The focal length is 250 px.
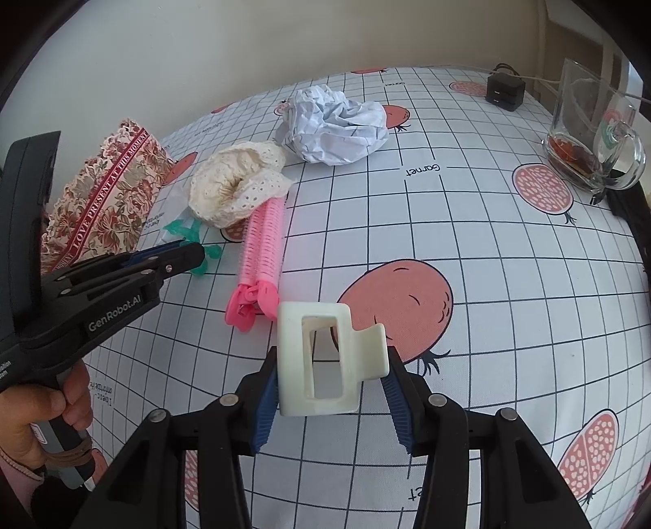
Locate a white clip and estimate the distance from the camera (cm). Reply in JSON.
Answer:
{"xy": [326, 358], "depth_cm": 13.6}

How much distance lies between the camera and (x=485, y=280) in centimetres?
13.0

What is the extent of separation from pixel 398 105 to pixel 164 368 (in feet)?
1.177

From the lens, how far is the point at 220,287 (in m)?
0.177

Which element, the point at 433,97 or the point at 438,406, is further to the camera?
the point at 433,97

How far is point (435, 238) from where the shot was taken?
15.0 cm

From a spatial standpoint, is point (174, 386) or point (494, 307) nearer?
point (494, 307)

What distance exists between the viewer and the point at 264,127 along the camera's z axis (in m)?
0.275

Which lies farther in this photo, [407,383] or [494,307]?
[494,307]

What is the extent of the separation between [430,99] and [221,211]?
281mm

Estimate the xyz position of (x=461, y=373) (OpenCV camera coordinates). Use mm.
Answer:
(70, 46, 114)

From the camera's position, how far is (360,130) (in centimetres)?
16.2

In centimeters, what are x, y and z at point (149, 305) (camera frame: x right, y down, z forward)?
(-9.3, 1.0, 10.4)

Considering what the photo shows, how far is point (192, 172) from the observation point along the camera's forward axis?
10.91 inches

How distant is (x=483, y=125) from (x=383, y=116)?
129 mm

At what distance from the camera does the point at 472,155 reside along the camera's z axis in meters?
0.173

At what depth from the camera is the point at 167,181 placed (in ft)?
0.963

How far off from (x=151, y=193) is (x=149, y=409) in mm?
283
